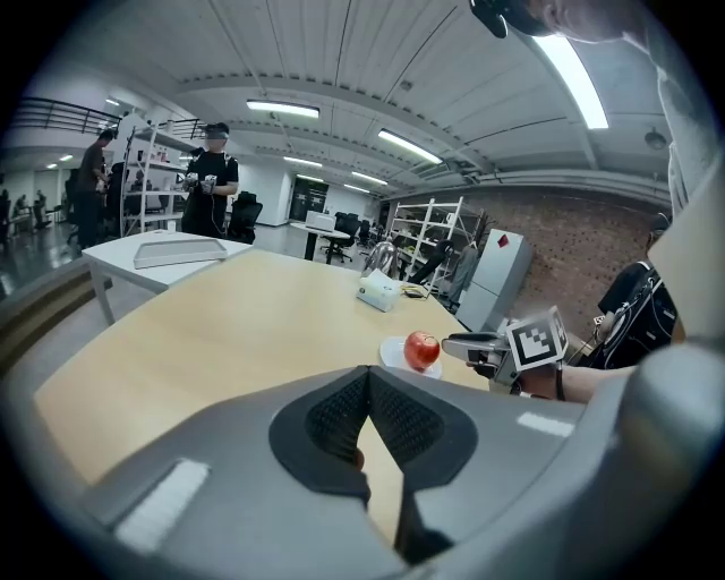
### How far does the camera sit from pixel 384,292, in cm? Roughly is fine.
Roughly 56 cm from the viewpoint.

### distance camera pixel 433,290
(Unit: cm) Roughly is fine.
Its depth is about 334 cm.

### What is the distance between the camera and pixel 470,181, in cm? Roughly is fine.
About 286 cm from the camera.

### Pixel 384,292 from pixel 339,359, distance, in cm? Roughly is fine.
Just about 29 cm.

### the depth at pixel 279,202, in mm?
Depth: 4924 mm.

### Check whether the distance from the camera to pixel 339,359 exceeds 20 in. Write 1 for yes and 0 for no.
0

